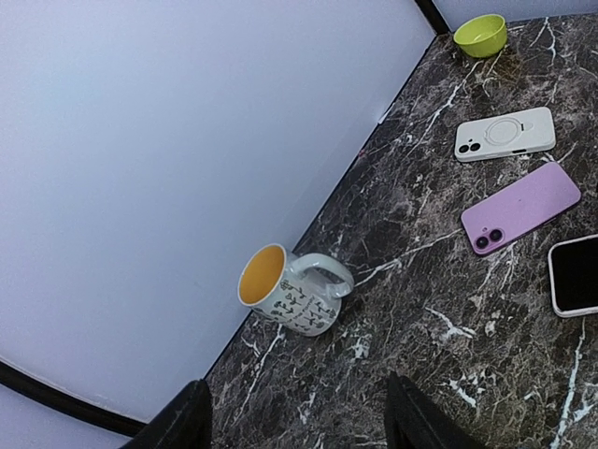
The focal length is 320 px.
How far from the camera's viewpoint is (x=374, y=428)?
290 millimetres

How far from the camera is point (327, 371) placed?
0.38m

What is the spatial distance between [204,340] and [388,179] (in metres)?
0.45

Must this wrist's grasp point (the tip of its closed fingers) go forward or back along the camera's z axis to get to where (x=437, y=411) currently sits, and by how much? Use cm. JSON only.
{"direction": "back", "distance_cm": 2.7}

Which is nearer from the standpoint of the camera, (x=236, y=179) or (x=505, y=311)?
(x=505, y=311)

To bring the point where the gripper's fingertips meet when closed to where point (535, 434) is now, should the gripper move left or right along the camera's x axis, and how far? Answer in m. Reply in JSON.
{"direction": "right", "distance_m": 0.205}

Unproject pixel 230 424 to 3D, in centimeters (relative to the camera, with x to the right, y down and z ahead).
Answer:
(-9.7, 31.6, 43.8)

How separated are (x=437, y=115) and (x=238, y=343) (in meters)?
0.54

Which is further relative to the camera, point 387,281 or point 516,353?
point 387,281

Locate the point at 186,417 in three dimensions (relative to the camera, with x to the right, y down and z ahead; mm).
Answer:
(-27, 49, 68)

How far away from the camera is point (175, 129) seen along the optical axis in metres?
0.48

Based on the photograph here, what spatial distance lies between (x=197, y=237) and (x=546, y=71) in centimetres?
64.8

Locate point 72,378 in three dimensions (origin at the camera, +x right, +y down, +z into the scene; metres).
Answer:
(-0.415, 0.289, 0.461)

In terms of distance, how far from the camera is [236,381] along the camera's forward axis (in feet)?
1.60

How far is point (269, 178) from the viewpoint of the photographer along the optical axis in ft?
1.87

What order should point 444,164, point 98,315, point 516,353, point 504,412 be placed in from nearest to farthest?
point 504,412 < point 516,353 < point 444,164 < point 98,315

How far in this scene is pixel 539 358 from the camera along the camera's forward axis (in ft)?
0.70

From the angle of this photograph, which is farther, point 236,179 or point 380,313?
point 236,179

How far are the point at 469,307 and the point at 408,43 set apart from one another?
64.9 cm

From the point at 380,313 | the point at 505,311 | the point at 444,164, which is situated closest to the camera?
the point at 505,311

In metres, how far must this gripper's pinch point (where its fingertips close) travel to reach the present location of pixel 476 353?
0.26

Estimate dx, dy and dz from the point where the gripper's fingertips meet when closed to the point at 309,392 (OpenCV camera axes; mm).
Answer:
(21, 163, 287)

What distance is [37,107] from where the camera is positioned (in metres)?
0.36

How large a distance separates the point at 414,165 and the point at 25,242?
64.0cm

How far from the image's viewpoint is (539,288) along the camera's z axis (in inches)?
9.71

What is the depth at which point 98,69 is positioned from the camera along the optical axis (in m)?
0.40

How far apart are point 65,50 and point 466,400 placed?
688 millimetres
